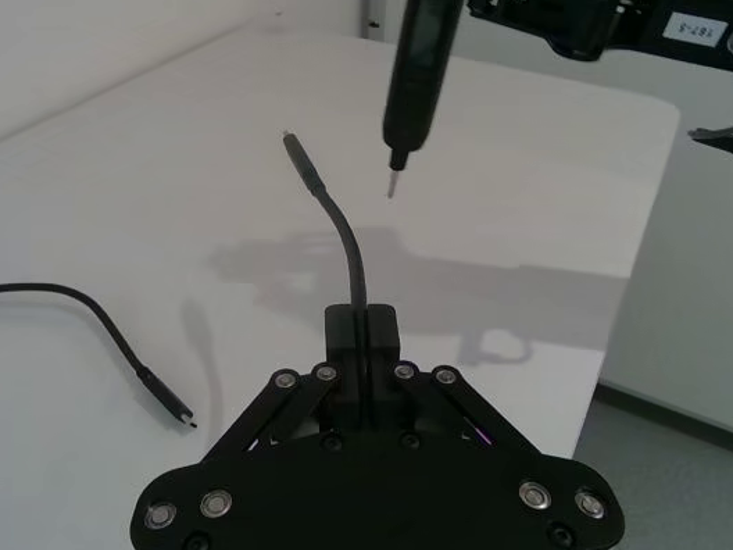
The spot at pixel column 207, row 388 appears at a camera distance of 10.9 in.
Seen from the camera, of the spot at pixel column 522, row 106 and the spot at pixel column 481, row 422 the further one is the spot at pixel column 522, row 106.
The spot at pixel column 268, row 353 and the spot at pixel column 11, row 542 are 5.5 in apart.
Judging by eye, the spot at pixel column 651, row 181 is 17.8 in from the camera.
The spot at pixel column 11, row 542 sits 8.4 in from the camera.
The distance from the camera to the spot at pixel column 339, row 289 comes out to 13.3 in.
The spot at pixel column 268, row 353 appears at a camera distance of 11.7 in.
